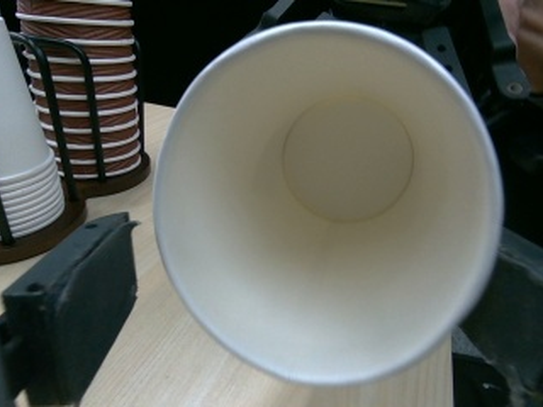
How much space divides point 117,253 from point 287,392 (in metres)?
0.133

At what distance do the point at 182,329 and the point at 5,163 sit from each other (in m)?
0.151

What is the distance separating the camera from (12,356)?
5.9cm

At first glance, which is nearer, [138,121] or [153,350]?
[153,350]

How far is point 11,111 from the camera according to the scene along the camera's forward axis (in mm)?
218

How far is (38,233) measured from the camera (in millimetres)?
251

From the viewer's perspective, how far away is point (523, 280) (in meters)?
0.071

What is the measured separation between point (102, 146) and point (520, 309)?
315 millimetres

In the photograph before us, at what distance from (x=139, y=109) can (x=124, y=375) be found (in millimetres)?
248

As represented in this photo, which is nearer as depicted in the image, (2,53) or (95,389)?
(95,389)

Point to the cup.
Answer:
(336,221)

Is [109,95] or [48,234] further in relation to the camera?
[109,95]

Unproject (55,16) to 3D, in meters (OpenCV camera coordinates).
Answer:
(-0.157, -0.136, 0.259)

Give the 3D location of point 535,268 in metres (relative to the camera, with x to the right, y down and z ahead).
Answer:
(0.049, 0.012, 0.070)

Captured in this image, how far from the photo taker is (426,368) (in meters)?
0.201

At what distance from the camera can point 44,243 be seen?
0.814 ft

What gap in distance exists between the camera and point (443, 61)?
0.499ft

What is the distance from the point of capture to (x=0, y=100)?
0.212 meters
